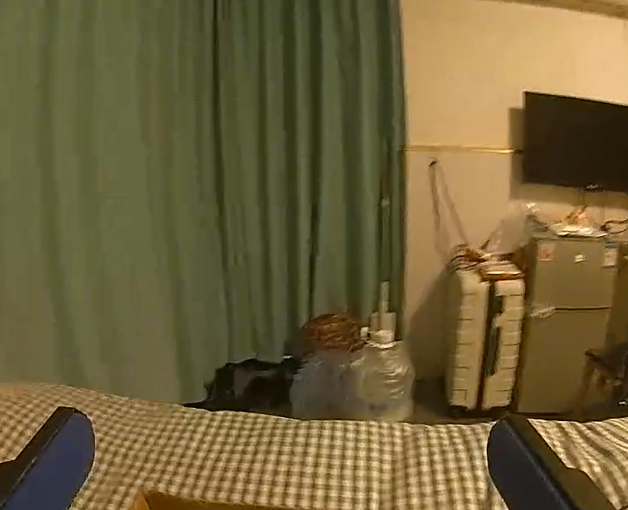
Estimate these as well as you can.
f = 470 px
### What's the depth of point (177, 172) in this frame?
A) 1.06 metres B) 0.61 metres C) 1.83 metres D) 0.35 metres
C)

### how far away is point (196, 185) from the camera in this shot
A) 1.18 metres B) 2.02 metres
B)

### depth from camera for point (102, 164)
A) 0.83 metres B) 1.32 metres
B)

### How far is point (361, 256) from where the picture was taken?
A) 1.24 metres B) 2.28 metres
B)

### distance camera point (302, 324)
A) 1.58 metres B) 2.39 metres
B)

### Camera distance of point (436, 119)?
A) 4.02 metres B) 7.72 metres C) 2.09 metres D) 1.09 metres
C)

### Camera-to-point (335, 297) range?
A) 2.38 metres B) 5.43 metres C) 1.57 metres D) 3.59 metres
A)

